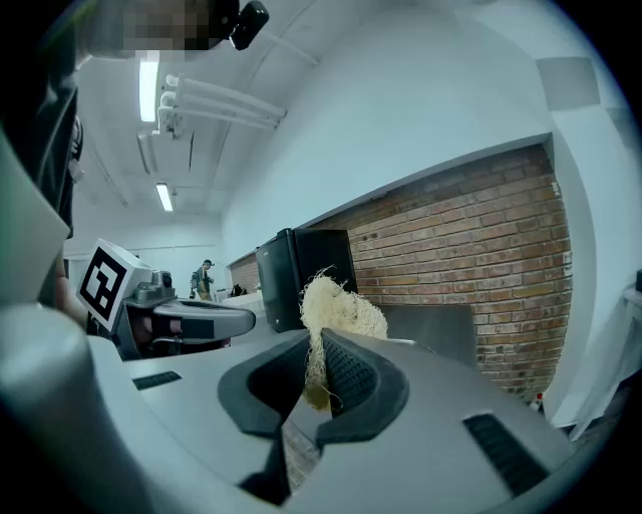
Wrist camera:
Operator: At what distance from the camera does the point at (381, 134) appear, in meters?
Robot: 0.682 m.
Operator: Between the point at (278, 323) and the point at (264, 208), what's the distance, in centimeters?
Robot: Straight line: 148.2 cm.
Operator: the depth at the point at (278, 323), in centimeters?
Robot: The depth is 71.5 cm.
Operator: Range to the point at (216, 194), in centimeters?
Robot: Looks like 322.6 cm.
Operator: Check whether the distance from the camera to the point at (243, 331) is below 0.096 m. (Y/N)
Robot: N.
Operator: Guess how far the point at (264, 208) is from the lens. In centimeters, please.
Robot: The depth is 177.6 cm.
